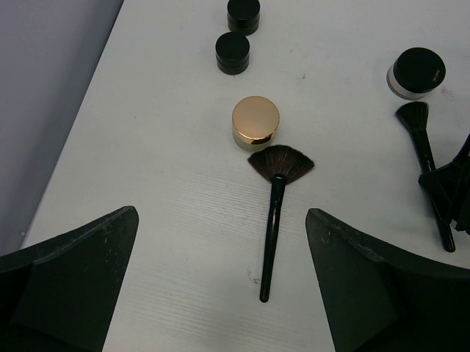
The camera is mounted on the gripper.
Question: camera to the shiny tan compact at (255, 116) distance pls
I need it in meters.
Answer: I'd estimate 0.329m.

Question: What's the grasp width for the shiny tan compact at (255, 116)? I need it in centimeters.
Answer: Approximately 5.2cm.

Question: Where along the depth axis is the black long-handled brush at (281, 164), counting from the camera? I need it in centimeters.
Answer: 35.2cm, roughly.

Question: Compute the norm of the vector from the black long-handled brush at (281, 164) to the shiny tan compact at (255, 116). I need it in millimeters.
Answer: Just about 67mm.

